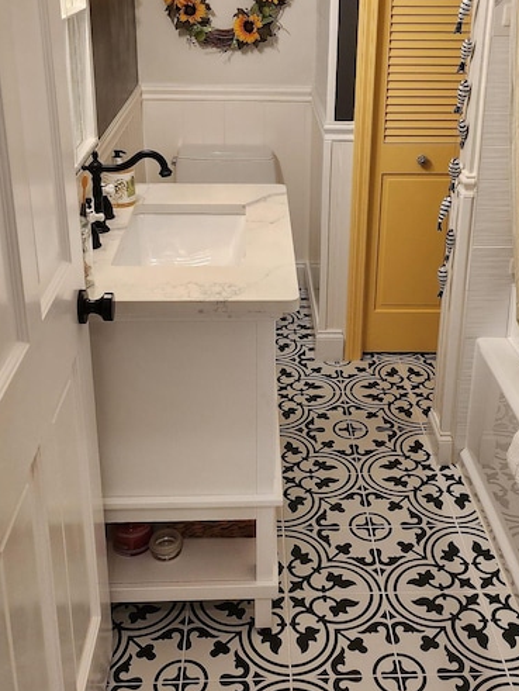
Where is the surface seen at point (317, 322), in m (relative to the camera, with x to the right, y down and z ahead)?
(0.24, -0.10, 3.51)

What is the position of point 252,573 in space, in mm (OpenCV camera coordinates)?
(-16, 570, 2180)

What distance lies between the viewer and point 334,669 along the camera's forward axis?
6.85ft

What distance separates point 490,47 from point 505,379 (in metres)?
0.93

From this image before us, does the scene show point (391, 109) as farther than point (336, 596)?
Yes

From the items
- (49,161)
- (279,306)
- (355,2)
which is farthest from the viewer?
(355,2)

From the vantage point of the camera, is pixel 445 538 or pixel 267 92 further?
pixel 267 92

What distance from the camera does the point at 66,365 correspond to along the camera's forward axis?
154cm

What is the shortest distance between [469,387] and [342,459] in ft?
1.62

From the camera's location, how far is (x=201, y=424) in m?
2.01

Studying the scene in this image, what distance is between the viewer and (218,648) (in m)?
2.16

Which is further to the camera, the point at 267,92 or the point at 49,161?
the point at 267,92

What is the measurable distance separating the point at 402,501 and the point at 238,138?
6.30 ft

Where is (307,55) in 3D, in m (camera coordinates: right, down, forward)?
(0.22, -1.32, 3.63)

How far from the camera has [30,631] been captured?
53.9 inches

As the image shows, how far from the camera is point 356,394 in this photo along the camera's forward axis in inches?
127

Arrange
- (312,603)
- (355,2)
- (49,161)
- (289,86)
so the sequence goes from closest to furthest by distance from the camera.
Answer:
1. (49,161)
2. (312,603)
3. (355,2)
4. (289,86)

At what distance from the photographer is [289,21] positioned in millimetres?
3561

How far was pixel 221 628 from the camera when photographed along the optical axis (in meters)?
2.22

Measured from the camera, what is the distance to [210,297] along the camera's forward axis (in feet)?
5.93

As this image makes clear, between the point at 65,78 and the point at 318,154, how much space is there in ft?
6.82

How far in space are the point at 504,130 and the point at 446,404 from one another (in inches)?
37.1

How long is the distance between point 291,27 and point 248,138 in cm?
54
